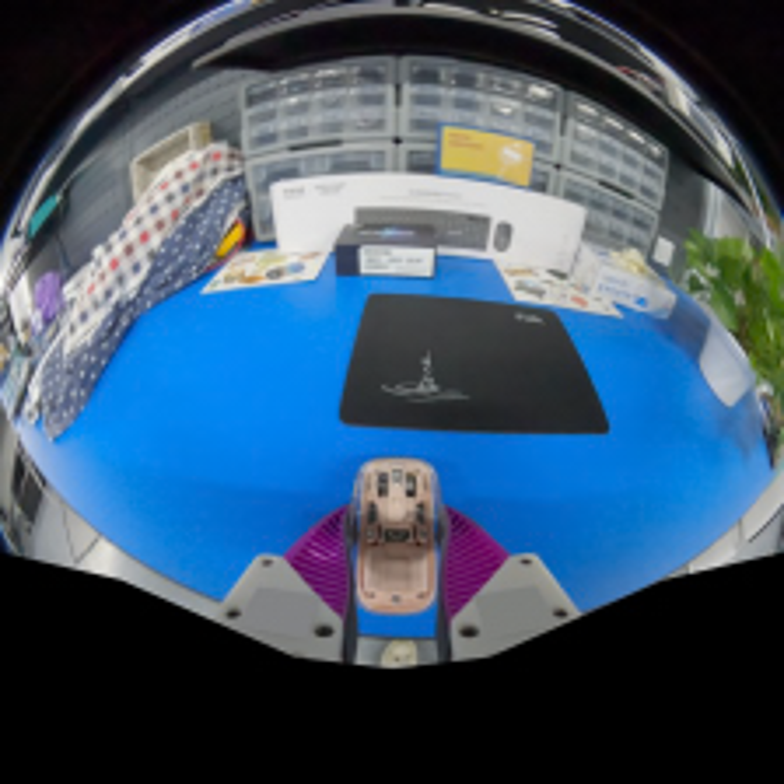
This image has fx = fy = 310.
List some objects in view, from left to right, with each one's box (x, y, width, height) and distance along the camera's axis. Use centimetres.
1. clear plastic drawer: [245, 144, 151, 98], 41.2 cm
2. white keyboard box: [270, 175, 314, 98], 43.8 cm
3. small black box: [336, 224, 102, 52], 39.5 cm
4. black mouse pad: [340, 294, 269, 140], 30.3 cm
5. clear plastic drawer: [399, 144, 157, 52], 40.6 cm
6. yellow box: [438, 126, 98, 60], 33.9 cm
7. clear plastic drawer: [556, 172, 102, 84], 42.9 cm

